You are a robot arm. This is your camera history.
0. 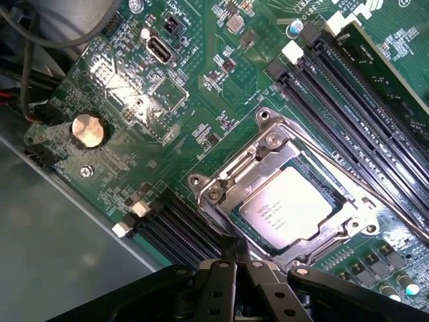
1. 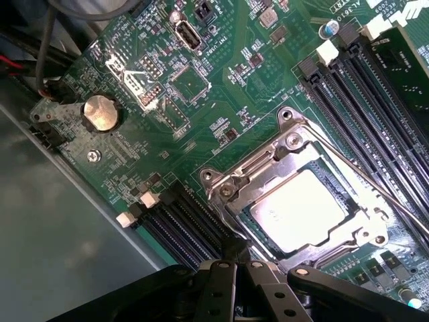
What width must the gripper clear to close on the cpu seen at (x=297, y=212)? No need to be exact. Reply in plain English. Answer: Maybe 43 millimetres.
